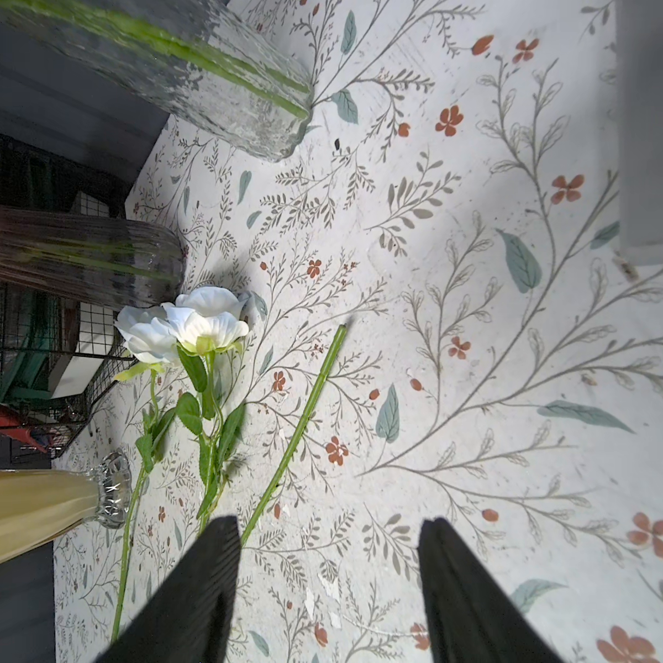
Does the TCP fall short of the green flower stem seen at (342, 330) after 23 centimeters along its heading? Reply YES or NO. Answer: NO
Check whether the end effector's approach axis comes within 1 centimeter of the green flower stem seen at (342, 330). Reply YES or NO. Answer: NO
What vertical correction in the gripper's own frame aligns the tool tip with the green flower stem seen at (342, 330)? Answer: 2.7 centimeters down
